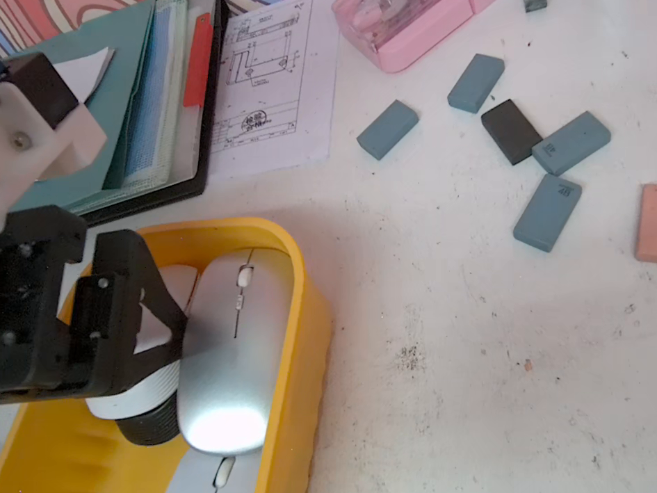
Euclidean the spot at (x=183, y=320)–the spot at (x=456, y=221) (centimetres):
17.9
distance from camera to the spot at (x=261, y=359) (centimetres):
25.9
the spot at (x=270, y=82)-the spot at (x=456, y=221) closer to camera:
spot at (x=456, y=221)
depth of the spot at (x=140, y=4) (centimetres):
54.5
